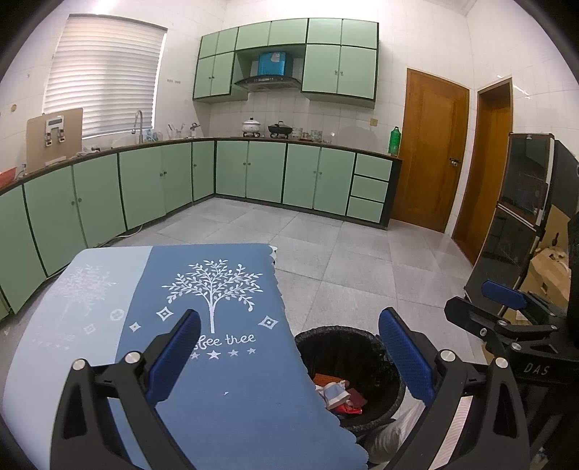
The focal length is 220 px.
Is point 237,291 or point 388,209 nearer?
point 237,291

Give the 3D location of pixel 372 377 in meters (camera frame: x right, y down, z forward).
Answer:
(0.257, 0.406, 0.566)

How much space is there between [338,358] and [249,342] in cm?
43.8

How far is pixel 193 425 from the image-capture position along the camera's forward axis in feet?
0.592

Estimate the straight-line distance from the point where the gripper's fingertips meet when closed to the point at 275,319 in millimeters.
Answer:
252

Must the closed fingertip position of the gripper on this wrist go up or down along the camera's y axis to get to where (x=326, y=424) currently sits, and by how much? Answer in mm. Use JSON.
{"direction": "down", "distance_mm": 190}

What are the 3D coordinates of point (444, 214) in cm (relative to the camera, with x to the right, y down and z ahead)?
(200.2, -41.1, 234.4)

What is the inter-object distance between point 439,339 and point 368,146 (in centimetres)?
222.7

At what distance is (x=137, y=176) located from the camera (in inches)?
58.87

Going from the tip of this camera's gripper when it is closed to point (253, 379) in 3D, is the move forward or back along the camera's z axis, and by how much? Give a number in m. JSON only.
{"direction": "forward", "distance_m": 0.128}

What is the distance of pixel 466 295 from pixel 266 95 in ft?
10.120

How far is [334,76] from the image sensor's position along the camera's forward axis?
1751 millimetres

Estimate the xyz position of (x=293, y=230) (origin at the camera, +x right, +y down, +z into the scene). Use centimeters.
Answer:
(3.6, -13.7, 196.1)

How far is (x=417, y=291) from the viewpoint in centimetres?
128.8

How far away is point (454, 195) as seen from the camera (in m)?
2.205

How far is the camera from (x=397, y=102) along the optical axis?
1.993m

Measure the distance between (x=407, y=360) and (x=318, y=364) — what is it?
650 mm

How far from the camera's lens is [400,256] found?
170.7 cm

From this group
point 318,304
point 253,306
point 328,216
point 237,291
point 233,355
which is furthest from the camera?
point 328,216

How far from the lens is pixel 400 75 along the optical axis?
1.810 metres

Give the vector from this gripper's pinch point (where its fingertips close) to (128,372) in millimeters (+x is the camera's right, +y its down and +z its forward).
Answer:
(-56, 9, -78)

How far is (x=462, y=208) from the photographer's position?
2.083 metres

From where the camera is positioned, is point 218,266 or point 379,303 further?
point 379,303

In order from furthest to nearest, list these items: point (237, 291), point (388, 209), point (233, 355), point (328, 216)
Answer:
point (328, 216) > point (388, 209) > point (237, 291) > point (233, 355)

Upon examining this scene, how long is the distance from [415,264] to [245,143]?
2.122 meters

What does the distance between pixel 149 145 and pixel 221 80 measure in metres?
1.360
